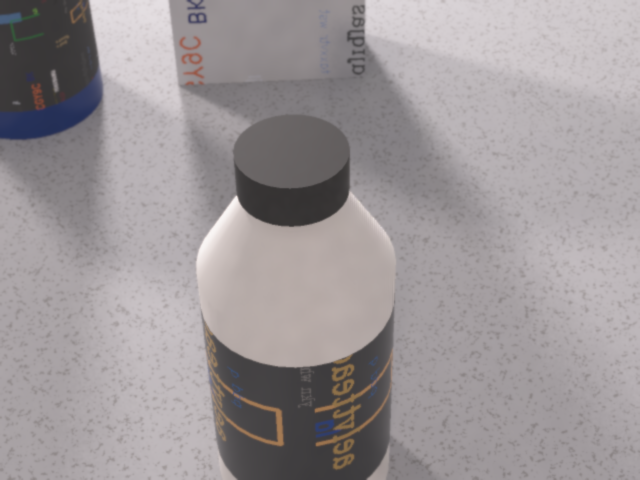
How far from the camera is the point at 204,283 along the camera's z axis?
338mm

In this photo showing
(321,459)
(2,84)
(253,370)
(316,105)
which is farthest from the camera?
(316,105)

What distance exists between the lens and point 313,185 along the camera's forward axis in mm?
309

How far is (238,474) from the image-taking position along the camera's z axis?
0.381 metres

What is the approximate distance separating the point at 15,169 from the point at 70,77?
0.045m

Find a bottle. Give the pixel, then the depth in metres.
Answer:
(298, 312), 0.324 metres

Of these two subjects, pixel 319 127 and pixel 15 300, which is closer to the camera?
pixel 319 127

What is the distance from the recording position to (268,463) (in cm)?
36.7

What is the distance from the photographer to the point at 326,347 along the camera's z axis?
1.086 feet

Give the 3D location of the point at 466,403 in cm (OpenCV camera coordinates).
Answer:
(5.0, 5.6, 42.4)

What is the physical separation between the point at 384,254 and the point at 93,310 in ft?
0.518

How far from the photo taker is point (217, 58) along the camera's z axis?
0.550 metres

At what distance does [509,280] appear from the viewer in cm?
46.6

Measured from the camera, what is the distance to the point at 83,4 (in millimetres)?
517

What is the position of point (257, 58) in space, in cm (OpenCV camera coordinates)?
(-2.8, -8.0, 55.1)

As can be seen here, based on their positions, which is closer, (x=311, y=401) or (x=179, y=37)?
(x=311, y=401)

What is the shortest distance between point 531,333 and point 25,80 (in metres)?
0.231
